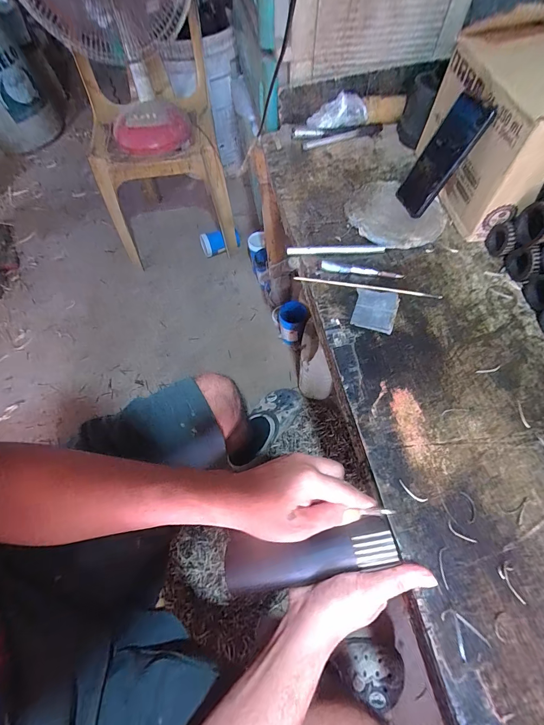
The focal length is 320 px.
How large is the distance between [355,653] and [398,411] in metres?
0.57

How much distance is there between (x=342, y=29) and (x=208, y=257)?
79.4 cm

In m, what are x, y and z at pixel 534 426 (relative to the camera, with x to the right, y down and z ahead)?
(0.324, 0.079, 0.388)

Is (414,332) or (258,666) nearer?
(258,666)

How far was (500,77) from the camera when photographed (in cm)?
43.5

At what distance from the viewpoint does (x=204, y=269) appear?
1264 mm

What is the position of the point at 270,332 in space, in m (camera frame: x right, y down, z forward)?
(-0.005, -0.102, 1.086)

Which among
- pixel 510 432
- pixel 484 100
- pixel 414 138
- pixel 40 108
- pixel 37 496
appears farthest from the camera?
pixel 40 108

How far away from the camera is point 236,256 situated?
4.114ft

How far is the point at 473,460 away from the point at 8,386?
50.08 inches

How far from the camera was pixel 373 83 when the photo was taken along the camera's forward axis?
0.67m

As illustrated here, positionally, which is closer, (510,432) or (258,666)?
(258,666)

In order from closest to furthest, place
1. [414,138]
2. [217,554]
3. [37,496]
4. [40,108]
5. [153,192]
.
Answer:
[37,496] → [414,138] → [217,554] → [153,192] → [40,108]

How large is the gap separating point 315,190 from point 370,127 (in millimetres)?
228

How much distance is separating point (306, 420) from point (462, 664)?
656 mm

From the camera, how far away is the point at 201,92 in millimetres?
944

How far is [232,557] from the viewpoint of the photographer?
34.1 cm

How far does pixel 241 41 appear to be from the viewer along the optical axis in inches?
44.63

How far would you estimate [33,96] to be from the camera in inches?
57.96

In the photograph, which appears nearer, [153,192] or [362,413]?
[362,413]

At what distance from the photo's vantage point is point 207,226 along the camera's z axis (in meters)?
1.38

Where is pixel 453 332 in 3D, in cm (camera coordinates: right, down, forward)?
(26.3, -4.3, 45.6)

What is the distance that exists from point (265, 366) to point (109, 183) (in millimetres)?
734
